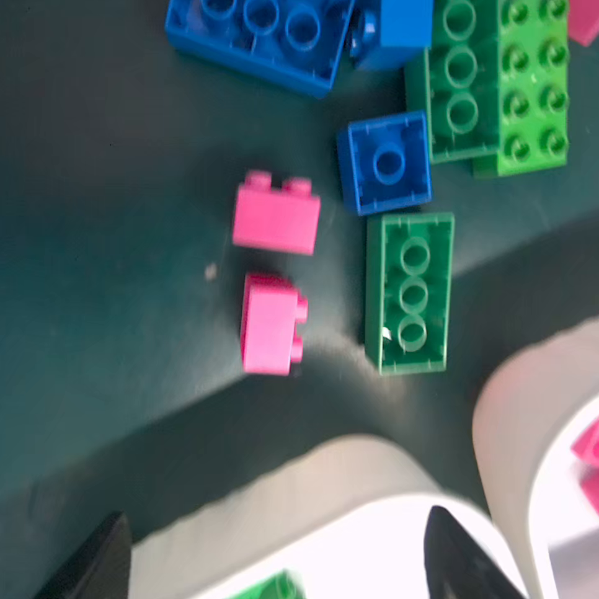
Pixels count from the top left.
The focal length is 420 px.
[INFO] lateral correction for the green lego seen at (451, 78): right
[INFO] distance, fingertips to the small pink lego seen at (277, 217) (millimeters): 96
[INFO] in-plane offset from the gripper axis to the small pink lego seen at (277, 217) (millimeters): right: 2 / up: 34
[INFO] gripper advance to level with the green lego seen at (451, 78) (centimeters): 11.7
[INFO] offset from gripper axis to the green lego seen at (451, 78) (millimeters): right: 71 / up: 79
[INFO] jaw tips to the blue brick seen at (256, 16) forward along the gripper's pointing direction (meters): 0.118
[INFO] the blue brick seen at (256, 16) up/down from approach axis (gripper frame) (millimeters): up: 99
